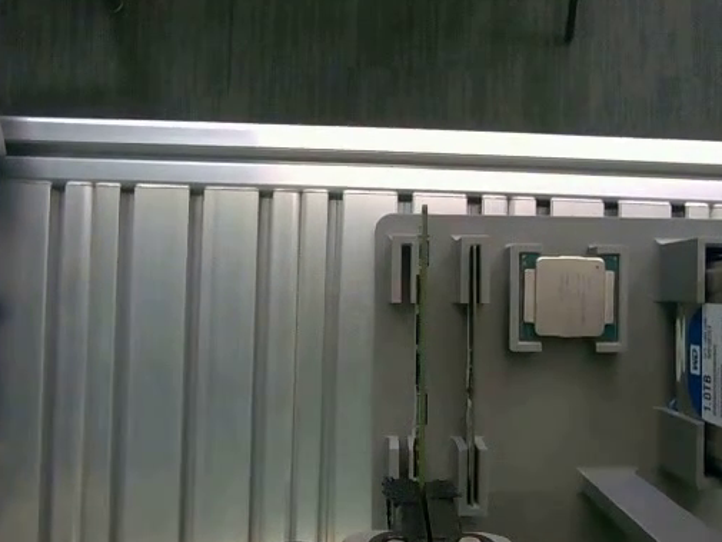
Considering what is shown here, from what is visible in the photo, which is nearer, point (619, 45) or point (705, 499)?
point (705, 499)

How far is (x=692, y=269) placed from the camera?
276mm

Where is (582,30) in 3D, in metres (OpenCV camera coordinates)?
(0.467, -0.507, 1.169)

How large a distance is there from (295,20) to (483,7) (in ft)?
1.29

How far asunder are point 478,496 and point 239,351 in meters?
0.15

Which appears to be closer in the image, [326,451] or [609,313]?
[609,313]

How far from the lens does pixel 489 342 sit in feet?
1.01

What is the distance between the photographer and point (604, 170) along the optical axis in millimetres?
326

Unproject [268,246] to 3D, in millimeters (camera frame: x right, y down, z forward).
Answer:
(-53, -14, 326)

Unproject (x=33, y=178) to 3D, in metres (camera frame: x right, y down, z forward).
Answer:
(-0.186, -0.053, 0.330)

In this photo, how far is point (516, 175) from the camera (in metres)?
0.32

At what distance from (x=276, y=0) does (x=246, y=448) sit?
3.591 feet

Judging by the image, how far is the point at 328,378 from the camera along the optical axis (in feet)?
1.05

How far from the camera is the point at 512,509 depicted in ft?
1.00

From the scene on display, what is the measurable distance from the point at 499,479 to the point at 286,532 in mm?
124

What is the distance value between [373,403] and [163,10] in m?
1.15

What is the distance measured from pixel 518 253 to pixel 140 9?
3.830 ft

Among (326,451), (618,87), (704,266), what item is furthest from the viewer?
(618,87)

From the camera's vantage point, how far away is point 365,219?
1.057 feet

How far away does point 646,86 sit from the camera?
1.16 meters

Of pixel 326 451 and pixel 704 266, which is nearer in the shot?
pixel 704 266

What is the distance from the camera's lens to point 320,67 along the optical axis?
117.5 centimetres

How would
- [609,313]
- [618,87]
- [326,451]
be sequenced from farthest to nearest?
[618,87]
[326,451]
[609,313]
